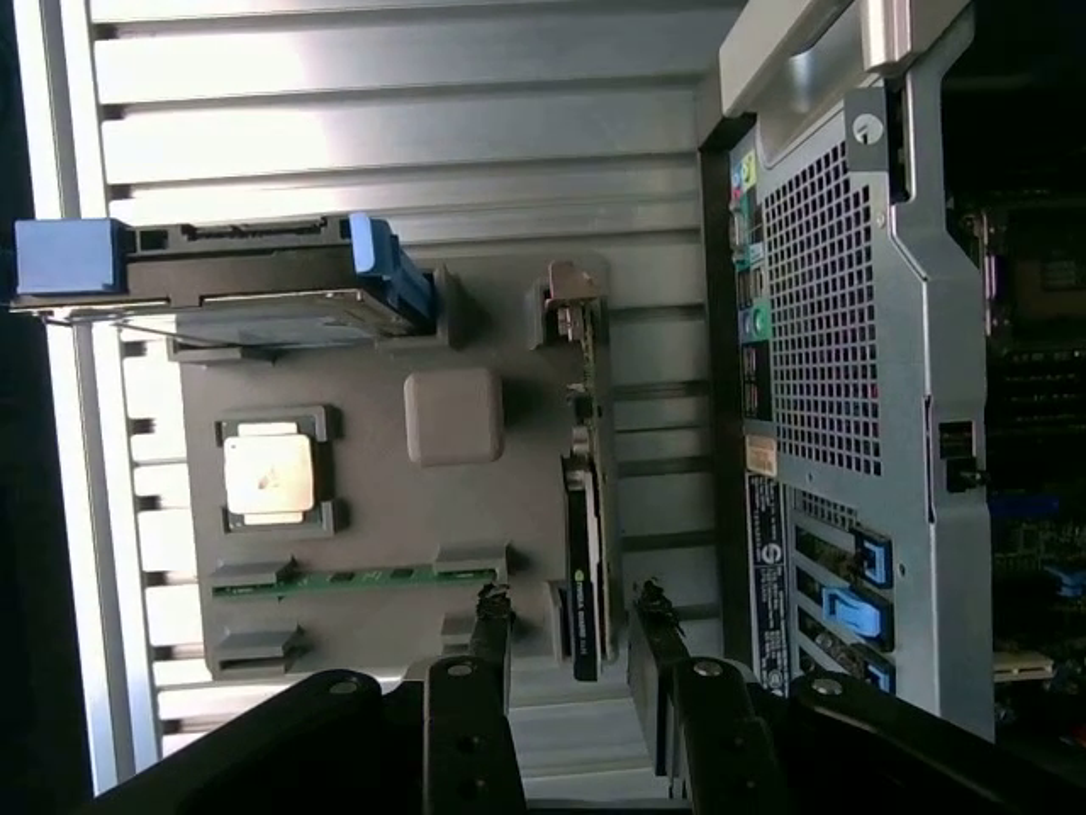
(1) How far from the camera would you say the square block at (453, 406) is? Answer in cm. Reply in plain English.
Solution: 20 cm or so.
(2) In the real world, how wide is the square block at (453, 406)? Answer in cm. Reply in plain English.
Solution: Around 3 cm, I'd say.
